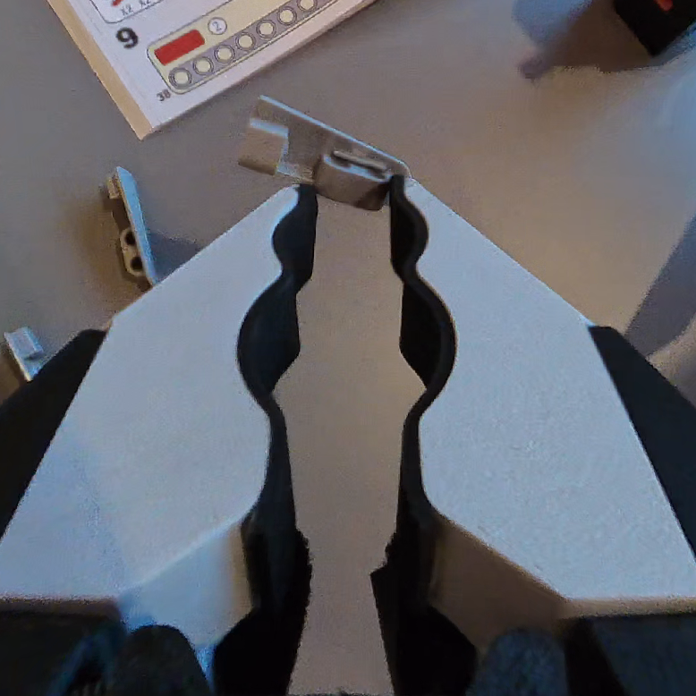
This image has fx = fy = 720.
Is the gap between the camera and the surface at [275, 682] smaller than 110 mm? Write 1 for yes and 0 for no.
0
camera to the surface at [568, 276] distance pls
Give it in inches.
9.2 in
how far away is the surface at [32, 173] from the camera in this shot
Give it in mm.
216 mm
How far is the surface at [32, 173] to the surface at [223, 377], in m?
0.161 m
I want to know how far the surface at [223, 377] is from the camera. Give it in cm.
8.9 cm
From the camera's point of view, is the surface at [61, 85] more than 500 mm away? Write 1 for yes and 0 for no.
0
